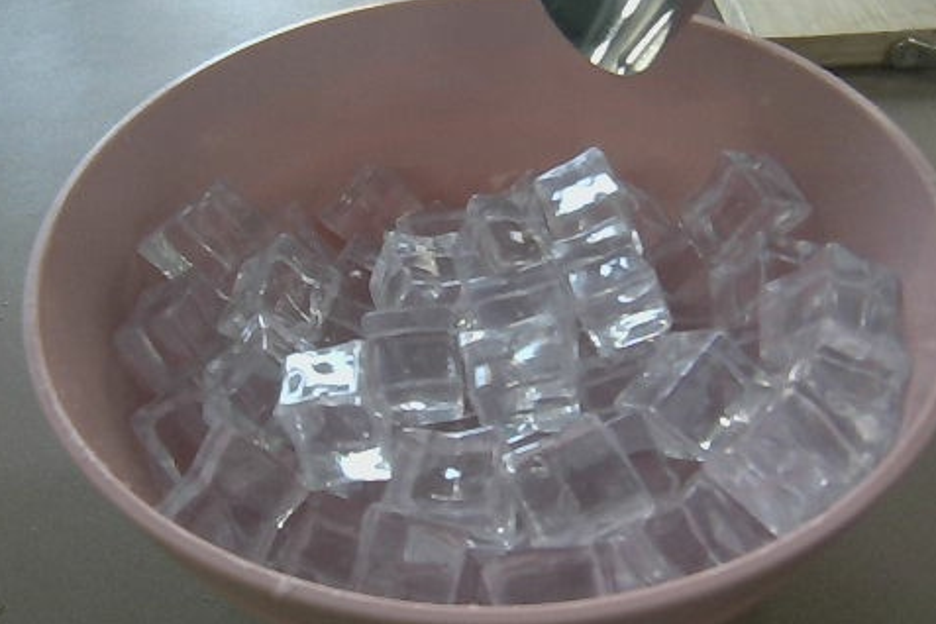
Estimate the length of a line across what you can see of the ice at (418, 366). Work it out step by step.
Real size ~ 2.2 cm
Opposite edges: (367, 372), (457, 362)
Apparent size = sqrt((457 - 367)**2 + (372 - 362)**2) = 91 px
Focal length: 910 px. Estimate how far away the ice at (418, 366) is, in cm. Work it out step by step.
Depth = focal length * real size / apparent size = 910 * 2.2 / 91 = 22.0 cm
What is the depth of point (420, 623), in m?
0.137
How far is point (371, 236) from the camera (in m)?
0.278
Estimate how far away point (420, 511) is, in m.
0.184
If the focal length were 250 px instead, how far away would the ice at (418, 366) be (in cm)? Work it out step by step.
Depth = focal length * real size / apparent size = 250 * 2.2 / 91 = 6.0 cm
